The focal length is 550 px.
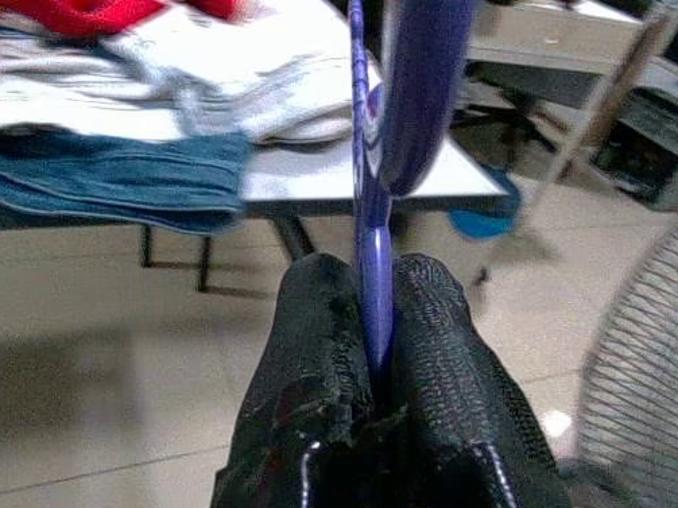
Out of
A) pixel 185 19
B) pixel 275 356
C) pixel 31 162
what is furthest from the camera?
pixel 185 19

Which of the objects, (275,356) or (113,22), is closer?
(275,356)

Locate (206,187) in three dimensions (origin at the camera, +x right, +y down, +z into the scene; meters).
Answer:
(-0.074, -0.037, 0.303)

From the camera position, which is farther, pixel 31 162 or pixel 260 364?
pixel 31 162

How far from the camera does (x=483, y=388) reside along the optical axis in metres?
0.061

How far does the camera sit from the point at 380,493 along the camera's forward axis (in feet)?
0.204

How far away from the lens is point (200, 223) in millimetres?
302

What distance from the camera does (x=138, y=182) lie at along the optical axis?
29.8 cm

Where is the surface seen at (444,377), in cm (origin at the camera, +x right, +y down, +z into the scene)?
(1.2, 1.4, 6.2)

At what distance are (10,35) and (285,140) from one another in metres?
0.187

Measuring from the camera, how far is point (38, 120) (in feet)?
0.942

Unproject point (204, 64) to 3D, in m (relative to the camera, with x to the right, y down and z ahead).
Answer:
(-0.084, -0.118, 0.333)

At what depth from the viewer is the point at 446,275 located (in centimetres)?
8.3

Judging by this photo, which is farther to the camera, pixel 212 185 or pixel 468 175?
pixel 468 175

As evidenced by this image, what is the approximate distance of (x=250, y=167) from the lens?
14.44 inches

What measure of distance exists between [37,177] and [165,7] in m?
0.144

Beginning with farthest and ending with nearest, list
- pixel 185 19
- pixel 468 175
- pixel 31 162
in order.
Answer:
1. pixel 468 175
2. pixel 185 19
3. pixel 31 162

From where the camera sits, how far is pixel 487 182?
0.431 metres

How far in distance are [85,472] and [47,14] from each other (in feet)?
2.496

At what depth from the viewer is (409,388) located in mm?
63

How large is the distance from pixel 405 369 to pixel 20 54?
36.3 centimetres

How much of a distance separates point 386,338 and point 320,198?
11.51 inches

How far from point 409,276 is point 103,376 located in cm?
103.1
